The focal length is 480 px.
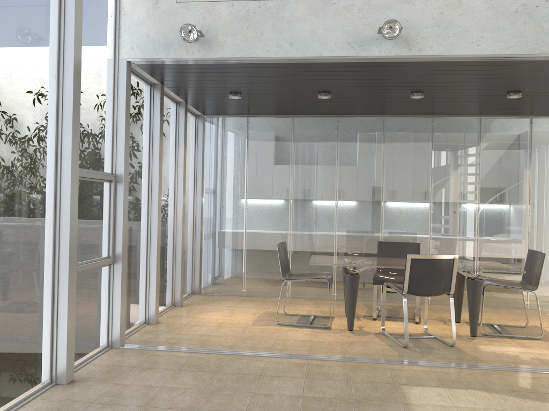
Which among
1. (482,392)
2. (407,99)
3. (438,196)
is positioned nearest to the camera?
(482,392)

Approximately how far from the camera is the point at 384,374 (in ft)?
12.7

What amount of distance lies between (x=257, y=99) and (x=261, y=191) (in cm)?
156

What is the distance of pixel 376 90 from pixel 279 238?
2.67 metres

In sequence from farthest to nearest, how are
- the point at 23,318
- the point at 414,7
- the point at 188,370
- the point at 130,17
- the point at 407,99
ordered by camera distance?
the point at 407,99 > the point at 130,17 > the point at 414,7 > the point at 188,370 > the point at 23,318

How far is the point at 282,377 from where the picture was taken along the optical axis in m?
3.78

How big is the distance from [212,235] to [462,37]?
4.42m

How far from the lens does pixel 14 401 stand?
3.11 meters

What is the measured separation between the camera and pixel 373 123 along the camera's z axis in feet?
22.6

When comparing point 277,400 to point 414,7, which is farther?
point 414,7

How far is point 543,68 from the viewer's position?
14.4 ft

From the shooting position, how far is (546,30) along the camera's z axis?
4012 millimetres

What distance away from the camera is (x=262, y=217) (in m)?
7.05

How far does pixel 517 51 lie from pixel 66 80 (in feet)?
12.0

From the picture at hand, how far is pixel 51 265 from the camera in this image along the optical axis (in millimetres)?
3495

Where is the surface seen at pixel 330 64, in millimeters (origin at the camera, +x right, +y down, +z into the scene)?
(523, -1318, 4435)

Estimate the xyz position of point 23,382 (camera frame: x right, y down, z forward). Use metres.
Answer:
(-1.69, 1.19, 3.20)

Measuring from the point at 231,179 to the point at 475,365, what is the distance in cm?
420

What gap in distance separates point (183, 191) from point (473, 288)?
3679 mm

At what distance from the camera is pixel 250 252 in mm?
7054

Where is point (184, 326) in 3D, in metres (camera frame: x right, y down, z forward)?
(-0.99, 1.34, 5.26)

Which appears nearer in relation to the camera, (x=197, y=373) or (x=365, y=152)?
(x=197, y=373)

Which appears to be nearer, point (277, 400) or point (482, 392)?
point (277, 400)
